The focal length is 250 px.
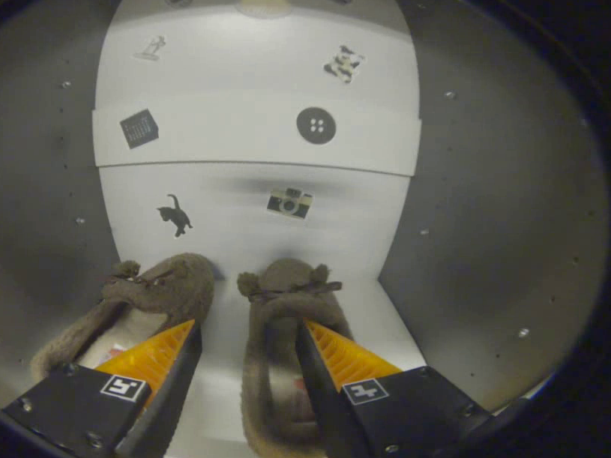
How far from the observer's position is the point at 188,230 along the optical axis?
0.244m

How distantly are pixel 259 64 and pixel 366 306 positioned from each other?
0.320m

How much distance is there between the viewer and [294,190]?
9.53 inches

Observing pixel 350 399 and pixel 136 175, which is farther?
pixel 136 175

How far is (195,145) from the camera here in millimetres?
201

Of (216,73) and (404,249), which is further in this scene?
(404,249)

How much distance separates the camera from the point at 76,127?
0.133 metres

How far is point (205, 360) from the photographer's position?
17.1 cm

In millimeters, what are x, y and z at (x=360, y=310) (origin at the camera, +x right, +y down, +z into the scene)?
(69, 108, 272)

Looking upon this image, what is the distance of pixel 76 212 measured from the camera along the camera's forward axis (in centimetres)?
15.7

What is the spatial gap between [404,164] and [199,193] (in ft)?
0.724

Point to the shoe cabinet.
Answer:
[2,204]

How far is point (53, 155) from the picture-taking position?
4.43 inches

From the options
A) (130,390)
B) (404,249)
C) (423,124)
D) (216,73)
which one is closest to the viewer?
(130,390)

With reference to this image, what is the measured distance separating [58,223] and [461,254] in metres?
0.356

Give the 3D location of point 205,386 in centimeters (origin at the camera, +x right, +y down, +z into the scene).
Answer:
(-7.3, 14.7, 14.7)

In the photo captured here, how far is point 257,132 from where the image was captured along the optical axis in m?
0.208

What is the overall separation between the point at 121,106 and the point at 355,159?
0.805 ft
